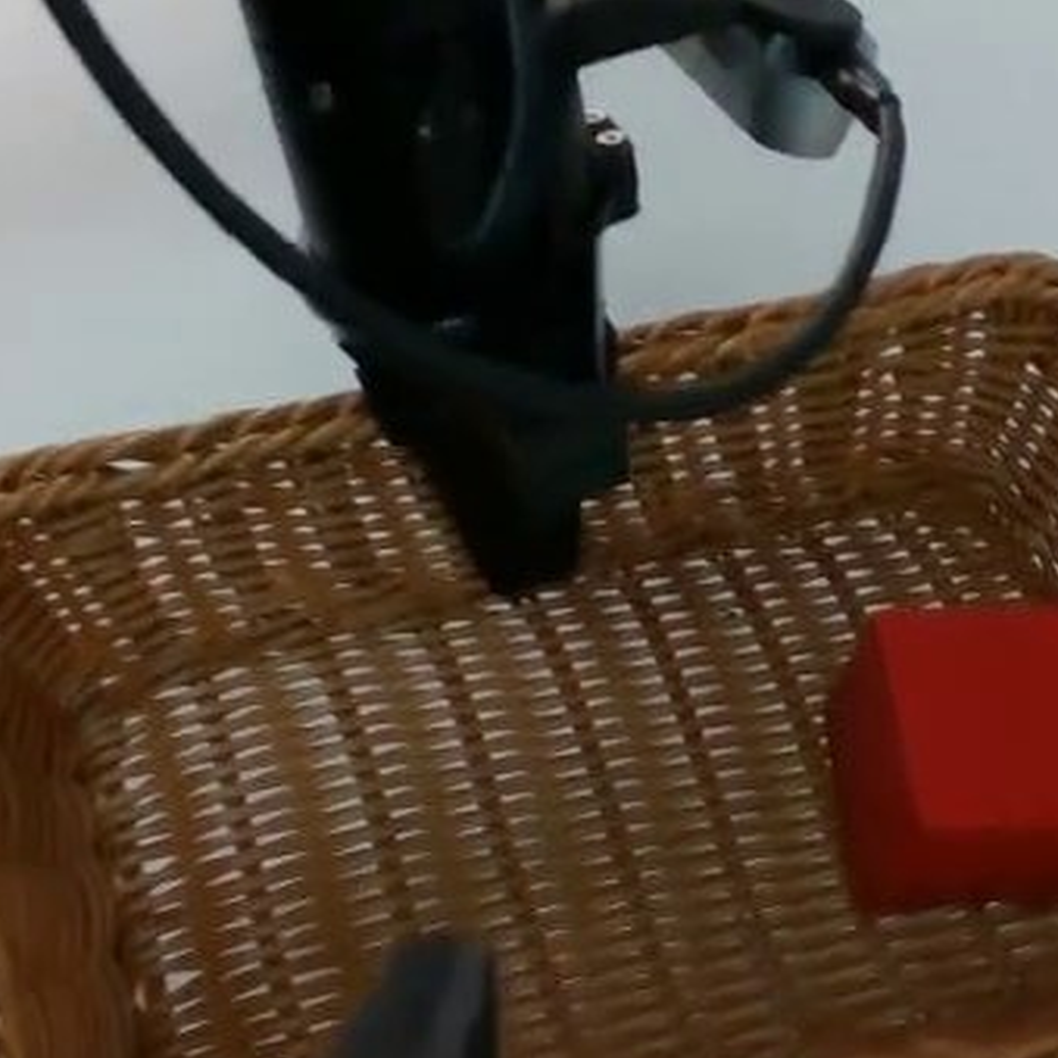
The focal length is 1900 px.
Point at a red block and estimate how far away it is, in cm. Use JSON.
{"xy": [987, 772], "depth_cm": 45.4}
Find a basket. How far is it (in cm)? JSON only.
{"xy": [223, 728], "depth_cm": 50.5}
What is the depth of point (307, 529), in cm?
48.7
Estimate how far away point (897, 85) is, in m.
0.695
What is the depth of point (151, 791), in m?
0.492
